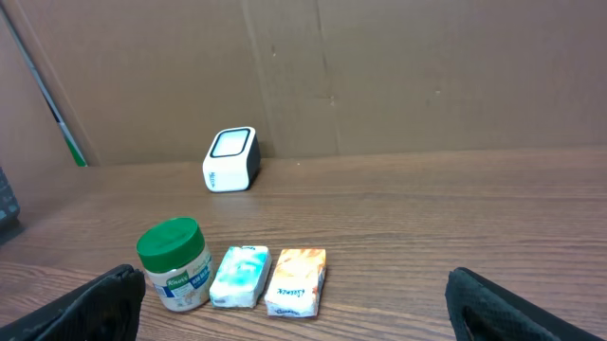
Operator: Would the jar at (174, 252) be left of centre in a horizontally flipped copy of this image?
Robot: No
Operator: With sorted(objs, key=lambda o: -o.x), would the jar appear before or after a detection at the image's centre column?
Robot: After
Operator: On which side of the white-and-teal tissue pack, left or right as the camera sees it, should a brace go so it doesn't tip when the gripper pulls it sideways?
Robot: Right
